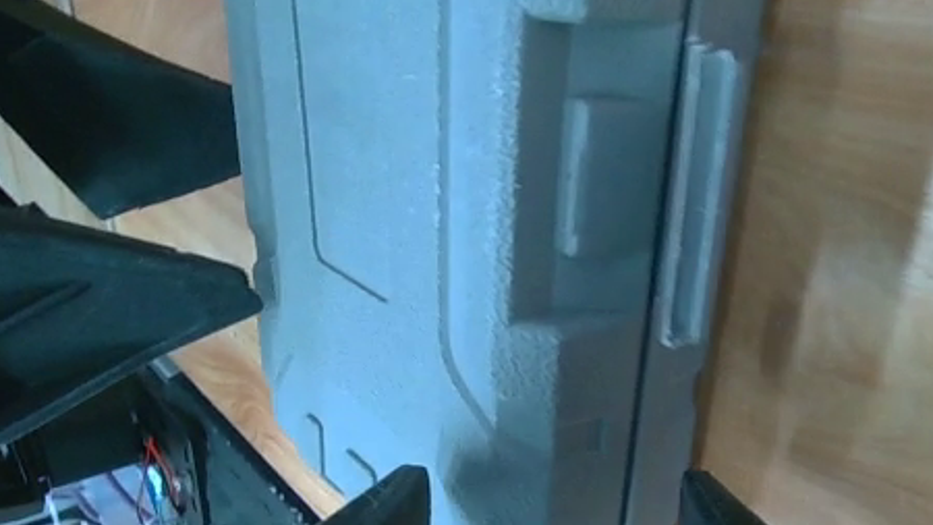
1. Is the case @ <494, 81> at a distance of less than 34 millimeters from the tips of the gripper fingers? Yes or no?
No.
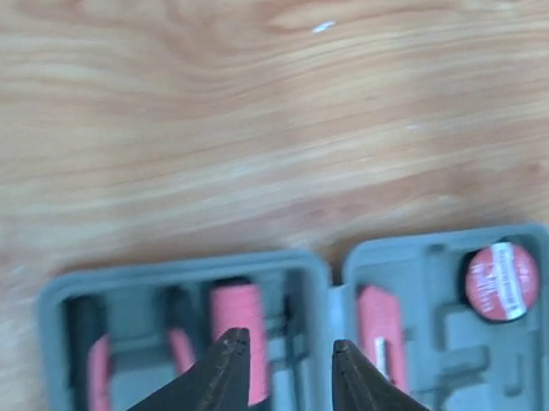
2. Is the tool case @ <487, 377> at a distance of less than 78 millimeters from the tips of the gripper fingers? Yes or no?
No.
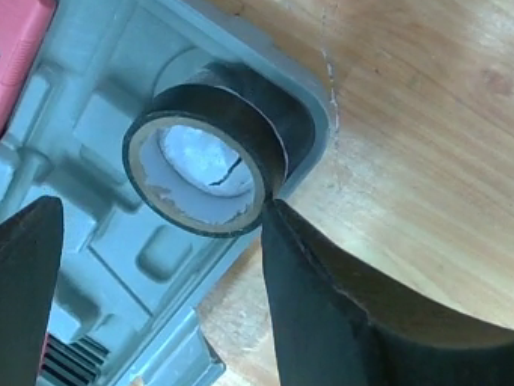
3. Is the tool case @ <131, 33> at a distance of less than 30 millimeters from the tips of the gripper fingers? Yes or no?
No.
